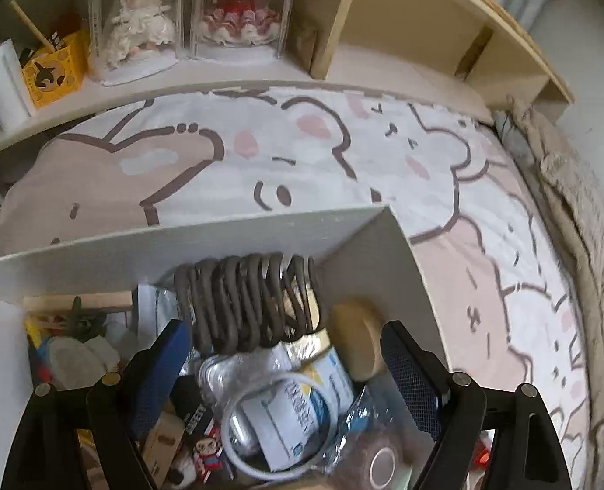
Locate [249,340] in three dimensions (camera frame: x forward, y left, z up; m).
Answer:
(0.157, 0.031, -0.059)

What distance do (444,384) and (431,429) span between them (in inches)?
0.60

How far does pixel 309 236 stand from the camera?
6.92 inches

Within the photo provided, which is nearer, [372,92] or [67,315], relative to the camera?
[67,315]

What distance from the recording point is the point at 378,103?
39.9cm

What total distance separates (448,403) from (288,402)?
117 mm

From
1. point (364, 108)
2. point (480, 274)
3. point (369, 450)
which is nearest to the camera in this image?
point (369, 450)

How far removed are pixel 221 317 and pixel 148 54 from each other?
0.403 meters

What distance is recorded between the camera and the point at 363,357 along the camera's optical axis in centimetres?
17.9

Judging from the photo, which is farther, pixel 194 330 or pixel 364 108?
pixel 364 108

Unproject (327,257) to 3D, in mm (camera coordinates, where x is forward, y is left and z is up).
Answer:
(222, -21, -10)

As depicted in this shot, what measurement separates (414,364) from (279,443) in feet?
0.386

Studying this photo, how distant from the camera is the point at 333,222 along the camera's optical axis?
0.546 feet

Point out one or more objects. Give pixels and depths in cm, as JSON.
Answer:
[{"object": "box", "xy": [240, 243], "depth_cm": 15.7}, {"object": "bed", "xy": [328, 156], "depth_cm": 32.1}]

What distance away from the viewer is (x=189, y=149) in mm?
266

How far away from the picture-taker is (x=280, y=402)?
15.0 centimetres

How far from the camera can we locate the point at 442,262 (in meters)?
0.318

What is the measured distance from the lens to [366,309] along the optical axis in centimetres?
18.9
